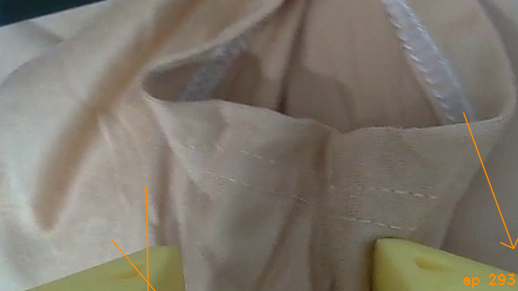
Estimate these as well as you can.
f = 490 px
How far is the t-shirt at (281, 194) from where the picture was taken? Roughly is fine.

105 millimetres.

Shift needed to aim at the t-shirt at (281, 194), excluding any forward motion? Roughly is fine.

Right 1 millimetre, up 5 millimetres.

